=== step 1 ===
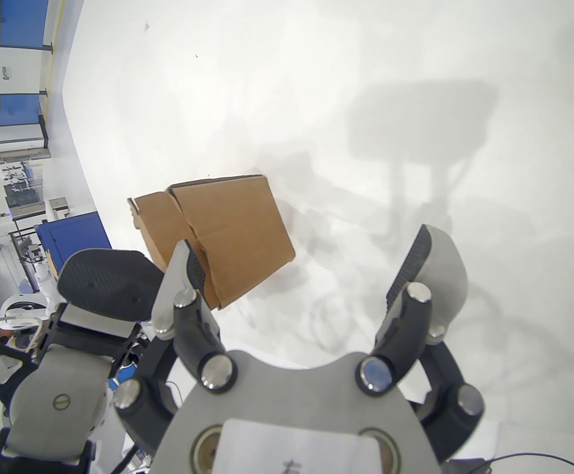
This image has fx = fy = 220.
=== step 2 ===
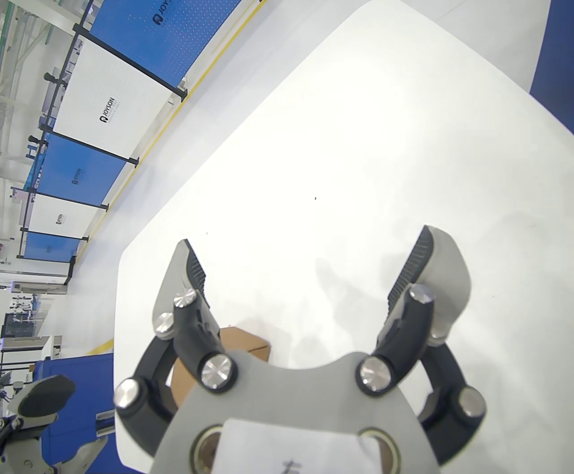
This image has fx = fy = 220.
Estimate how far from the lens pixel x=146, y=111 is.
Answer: 113.9 inches
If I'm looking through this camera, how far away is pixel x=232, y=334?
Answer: 11.7 inches
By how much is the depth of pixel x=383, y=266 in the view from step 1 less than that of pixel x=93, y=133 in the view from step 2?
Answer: 108.5 inches
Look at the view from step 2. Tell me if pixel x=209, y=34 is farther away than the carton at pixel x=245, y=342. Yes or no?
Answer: yes
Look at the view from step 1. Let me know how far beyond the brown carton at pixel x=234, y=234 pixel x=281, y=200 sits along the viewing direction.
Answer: 1.4 inches
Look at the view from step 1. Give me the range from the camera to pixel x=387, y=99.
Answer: 4.7 inches
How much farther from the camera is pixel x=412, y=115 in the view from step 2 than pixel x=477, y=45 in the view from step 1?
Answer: 5.7 inches
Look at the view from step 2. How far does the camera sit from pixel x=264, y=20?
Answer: 77.1 inches
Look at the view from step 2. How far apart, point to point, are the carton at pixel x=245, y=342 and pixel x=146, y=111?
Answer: 149.8 inches
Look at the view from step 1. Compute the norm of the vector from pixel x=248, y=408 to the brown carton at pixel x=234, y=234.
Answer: 4.2 inches
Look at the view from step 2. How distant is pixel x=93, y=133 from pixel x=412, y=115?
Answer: 169.1 inches
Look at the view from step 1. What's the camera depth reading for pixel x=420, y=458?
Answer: 1.7 inches
